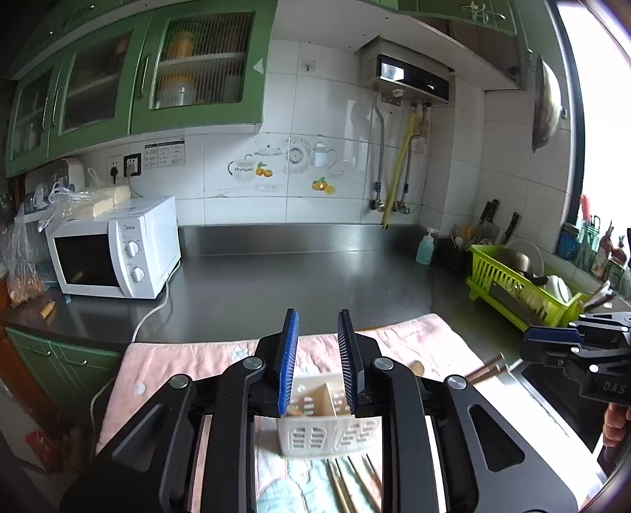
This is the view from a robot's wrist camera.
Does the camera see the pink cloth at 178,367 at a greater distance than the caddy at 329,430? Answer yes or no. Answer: yes
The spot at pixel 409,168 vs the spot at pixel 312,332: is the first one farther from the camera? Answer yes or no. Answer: yes
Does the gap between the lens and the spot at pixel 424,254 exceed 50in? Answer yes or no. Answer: no
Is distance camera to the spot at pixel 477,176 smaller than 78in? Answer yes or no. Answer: yes
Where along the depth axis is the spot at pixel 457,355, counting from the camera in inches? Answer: 18.3
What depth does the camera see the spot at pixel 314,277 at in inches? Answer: 32.1
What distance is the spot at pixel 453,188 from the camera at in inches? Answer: 36.7
